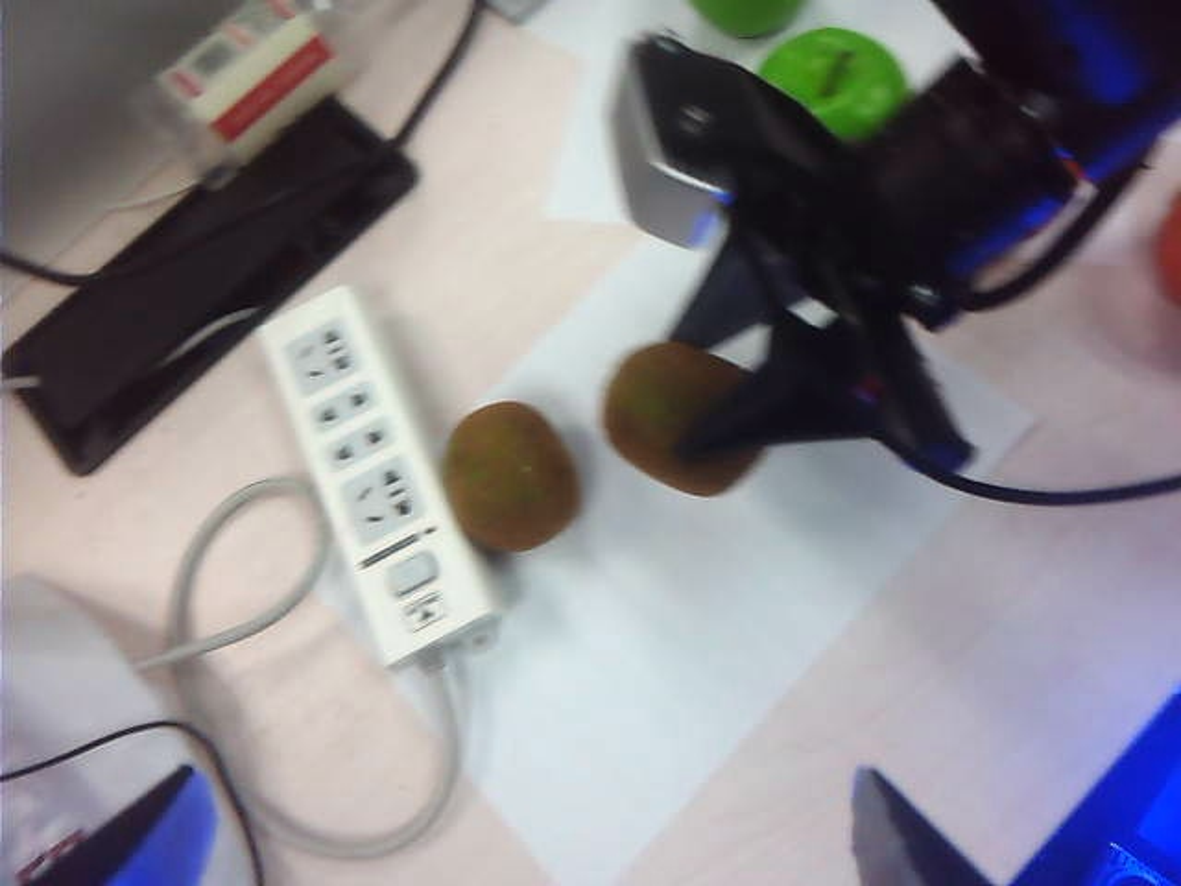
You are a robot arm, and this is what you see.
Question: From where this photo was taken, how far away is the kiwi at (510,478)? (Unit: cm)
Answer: 37.0

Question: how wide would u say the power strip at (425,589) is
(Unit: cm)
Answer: 5.6

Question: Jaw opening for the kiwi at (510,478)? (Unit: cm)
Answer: 5.7

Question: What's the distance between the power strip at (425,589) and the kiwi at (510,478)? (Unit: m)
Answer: 0.064

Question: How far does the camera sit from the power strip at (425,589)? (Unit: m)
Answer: 0.378

